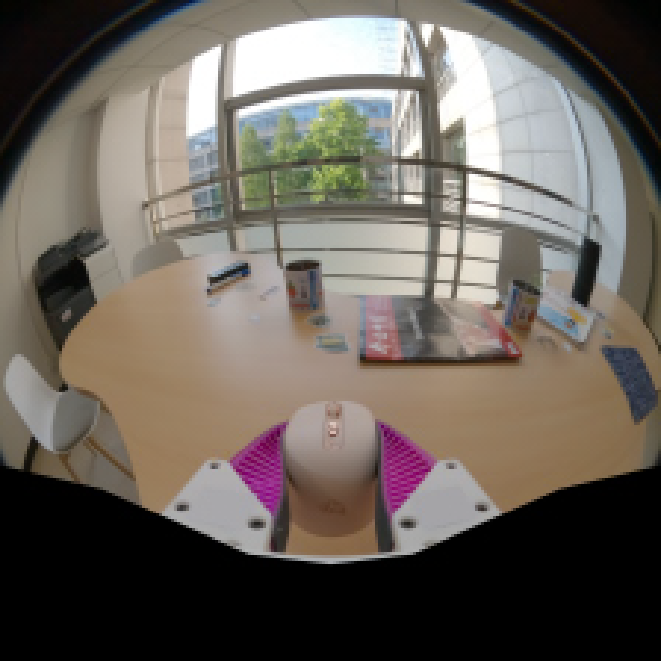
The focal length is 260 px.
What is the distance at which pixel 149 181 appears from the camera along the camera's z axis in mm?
1723

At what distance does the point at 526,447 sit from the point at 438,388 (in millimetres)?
152

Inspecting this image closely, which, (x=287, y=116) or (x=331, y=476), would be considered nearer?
(x=331, y=476)

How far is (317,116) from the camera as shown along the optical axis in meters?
1.279

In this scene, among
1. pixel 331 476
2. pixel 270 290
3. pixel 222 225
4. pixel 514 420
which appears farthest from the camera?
pixel 222 225

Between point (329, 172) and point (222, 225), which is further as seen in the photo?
point (222, 225)

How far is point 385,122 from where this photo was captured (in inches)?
49.02

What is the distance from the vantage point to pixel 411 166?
139.6 cm

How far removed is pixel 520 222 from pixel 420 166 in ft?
2.936

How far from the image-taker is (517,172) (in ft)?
4.258

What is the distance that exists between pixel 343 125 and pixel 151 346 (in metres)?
1.686

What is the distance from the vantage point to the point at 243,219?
1.836 metres

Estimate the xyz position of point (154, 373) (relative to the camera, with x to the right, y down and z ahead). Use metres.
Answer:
(-0.304, 0.075, 0.366)

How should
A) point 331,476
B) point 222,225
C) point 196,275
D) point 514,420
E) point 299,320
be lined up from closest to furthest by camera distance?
1. point 331,476
2. point 514,420
3. point 299,320
4. point 196,275
5. point 222,225

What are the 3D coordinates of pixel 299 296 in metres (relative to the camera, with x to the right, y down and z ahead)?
(-0.061, -0.064, 0.497)

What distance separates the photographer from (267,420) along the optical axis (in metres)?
0.290

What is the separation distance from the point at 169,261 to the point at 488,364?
1.553 meters

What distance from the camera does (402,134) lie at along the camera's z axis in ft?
4.183

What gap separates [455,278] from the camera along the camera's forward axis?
166.4 cm

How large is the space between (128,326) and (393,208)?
166.5 centimetres

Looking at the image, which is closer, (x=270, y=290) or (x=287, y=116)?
(x=270, y=290)

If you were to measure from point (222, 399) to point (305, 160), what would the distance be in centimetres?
167.7

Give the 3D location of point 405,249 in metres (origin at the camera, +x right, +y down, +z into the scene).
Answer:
(0.524, -0.562, 1.700)
